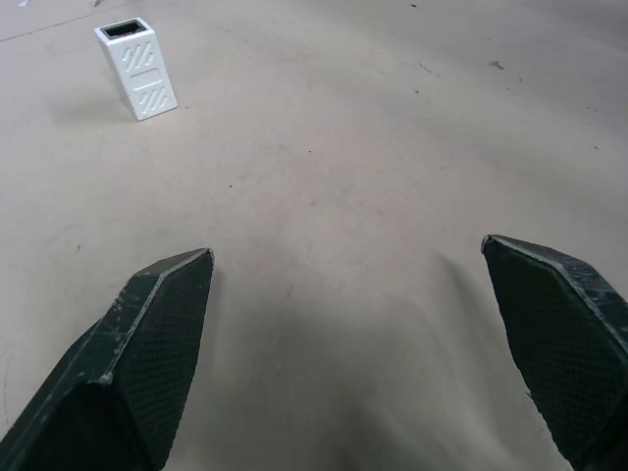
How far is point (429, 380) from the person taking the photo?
0.311ft

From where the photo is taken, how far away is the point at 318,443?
0.284ft

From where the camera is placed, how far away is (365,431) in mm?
88

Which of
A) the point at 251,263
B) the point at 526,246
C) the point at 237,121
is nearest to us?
the point at 526,246

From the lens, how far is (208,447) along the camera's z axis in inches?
3.33

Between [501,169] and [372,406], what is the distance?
99 millimetres

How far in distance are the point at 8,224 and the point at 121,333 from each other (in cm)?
10.4

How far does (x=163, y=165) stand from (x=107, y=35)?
5.6 cm

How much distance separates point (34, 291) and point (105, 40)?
98 millimetres

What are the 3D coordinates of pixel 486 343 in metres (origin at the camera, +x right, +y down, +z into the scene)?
(0.045, 0.028, 0.100)

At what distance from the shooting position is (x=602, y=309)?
0.062 m

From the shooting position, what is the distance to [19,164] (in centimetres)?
15.4

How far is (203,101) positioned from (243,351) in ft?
0.414

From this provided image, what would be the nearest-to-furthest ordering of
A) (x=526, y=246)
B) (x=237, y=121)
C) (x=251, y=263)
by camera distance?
(x=526, y=246), (x=251, y=263), (x=237, y=121)

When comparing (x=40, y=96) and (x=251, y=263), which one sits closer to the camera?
(x=251, y=263)

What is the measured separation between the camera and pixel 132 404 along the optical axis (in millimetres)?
60

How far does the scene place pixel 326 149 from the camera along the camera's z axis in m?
0.152

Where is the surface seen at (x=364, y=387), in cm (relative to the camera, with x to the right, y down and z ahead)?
(1.2, 3.7, 9.4)

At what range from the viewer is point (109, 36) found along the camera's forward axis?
15.0 cm

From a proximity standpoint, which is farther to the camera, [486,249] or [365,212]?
[365,212]

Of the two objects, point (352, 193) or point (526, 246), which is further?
point (352, 193)

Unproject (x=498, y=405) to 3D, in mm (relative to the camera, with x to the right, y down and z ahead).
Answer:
(43, 40, 90)

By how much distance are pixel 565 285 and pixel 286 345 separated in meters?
0.065
